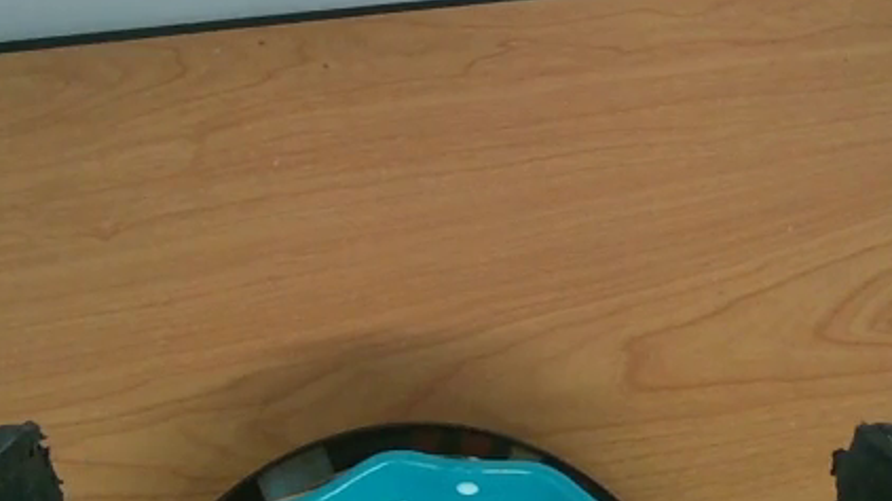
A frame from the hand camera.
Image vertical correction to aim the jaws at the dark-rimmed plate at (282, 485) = Down.
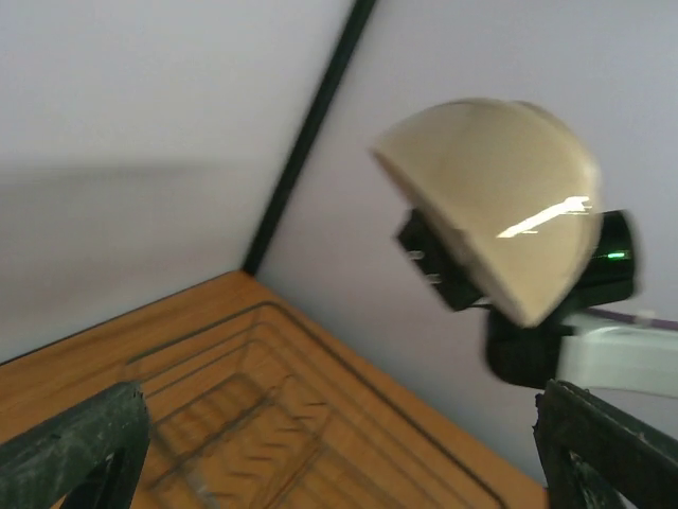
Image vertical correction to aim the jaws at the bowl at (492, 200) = Up.
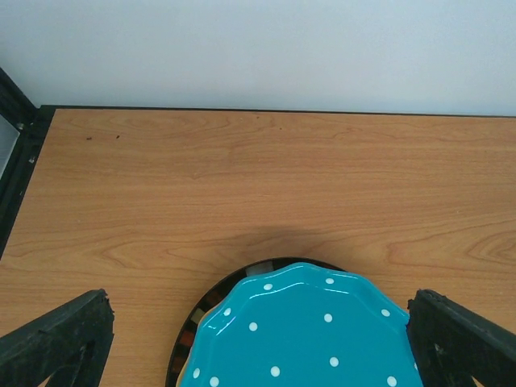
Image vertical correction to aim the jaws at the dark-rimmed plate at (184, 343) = Down.
